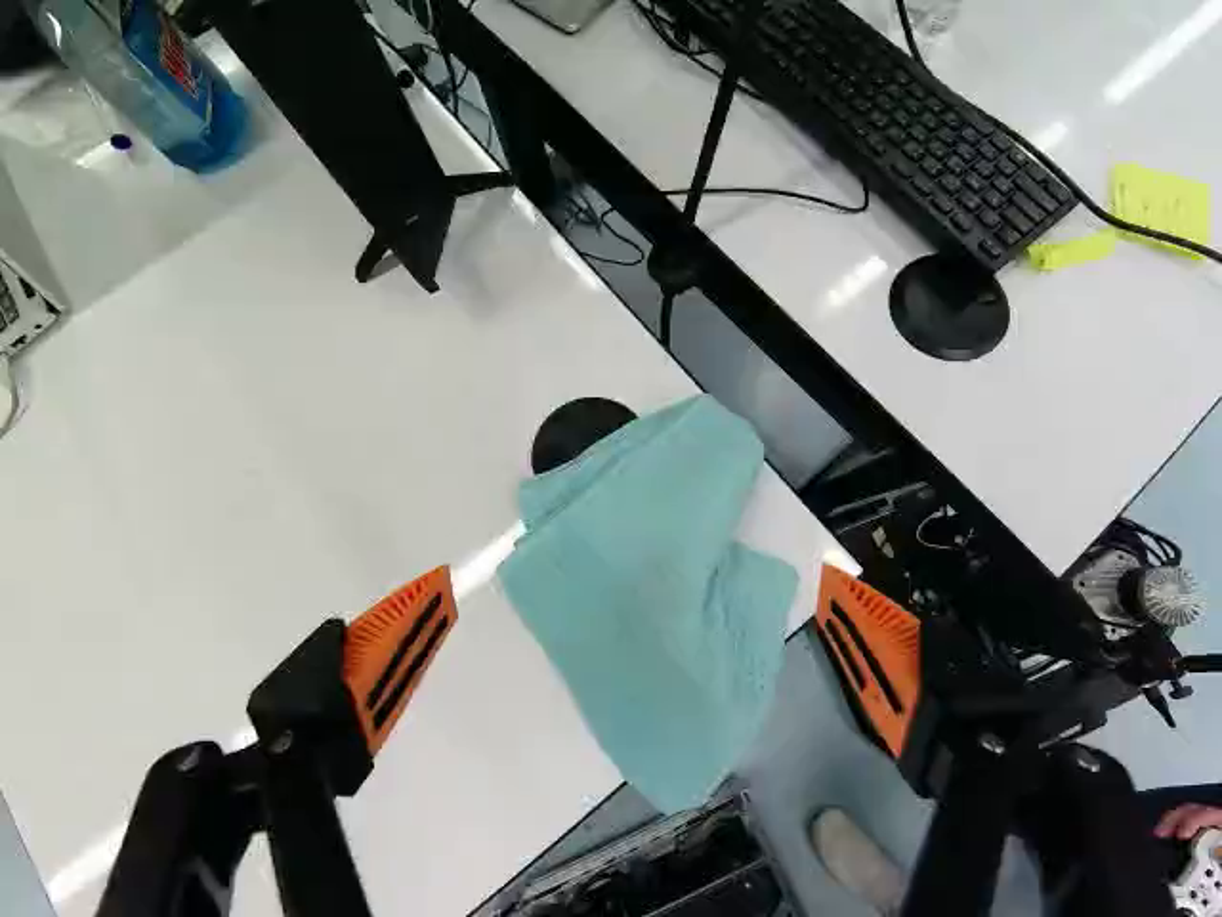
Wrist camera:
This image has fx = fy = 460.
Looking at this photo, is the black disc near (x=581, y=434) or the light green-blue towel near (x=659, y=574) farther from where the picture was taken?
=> black disc
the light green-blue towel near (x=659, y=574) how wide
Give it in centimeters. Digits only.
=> 16.5
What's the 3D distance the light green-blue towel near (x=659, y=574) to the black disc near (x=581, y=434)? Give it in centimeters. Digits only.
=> 12.1
